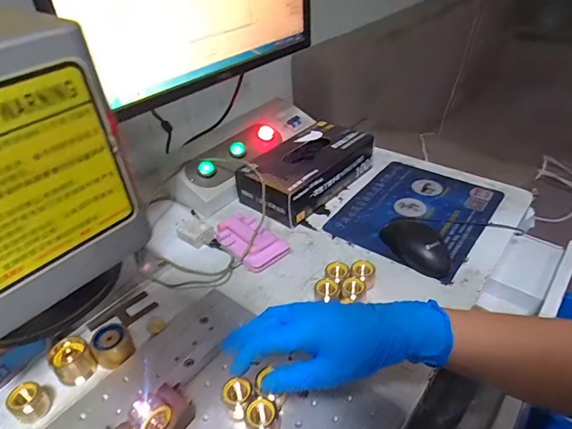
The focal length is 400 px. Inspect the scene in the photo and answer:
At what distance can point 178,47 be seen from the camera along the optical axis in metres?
0.66

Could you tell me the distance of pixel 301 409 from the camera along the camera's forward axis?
0.39 metres

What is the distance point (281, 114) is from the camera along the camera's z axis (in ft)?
2.73

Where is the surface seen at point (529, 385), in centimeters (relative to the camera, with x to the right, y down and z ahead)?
(19.6, 13.8, 32.7)

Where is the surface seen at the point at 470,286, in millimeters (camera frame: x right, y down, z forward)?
(234, 91, 512)

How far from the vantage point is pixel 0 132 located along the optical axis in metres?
0.13

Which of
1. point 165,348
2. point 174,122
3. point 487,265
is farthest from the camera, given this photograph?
point 174,122

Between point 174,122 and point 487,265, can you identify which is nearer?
point 487,265

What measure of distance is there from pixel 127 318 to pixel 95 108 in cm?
41.3

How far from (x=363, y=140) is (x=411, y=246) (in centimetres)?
22.2

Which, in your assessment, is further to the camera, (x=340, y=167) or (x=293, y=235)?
(x=340, y=167)

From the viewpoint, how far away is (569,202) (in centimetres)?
110.3

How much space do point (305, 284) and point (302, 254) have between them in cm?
5.2

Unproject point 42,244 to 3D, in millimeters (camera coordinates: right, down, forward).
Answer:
(-91, 11, 150)

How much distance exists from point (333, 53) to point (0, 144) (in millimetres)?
1345

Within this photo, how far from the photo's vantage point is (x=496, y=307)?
1.900 ft

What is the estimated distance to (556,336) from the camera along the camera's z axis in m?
0.31

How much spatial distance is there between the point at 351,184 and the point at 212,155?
0.816ft

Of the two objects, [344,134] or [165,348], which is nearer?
[165,348]

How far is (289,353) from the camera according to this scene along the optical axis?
33.7 cm

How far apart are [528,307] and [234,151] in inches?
20.07

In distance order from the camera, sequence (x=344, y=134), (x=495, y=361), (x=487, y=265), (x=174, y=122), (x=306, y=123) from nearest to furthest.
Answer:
(x=495, y=361) < (x=487, y=265) < (x=344, y=134) < (x=306, y=123) < (x=174, y=122)

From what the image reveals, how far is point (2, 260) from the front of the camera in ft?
0.46
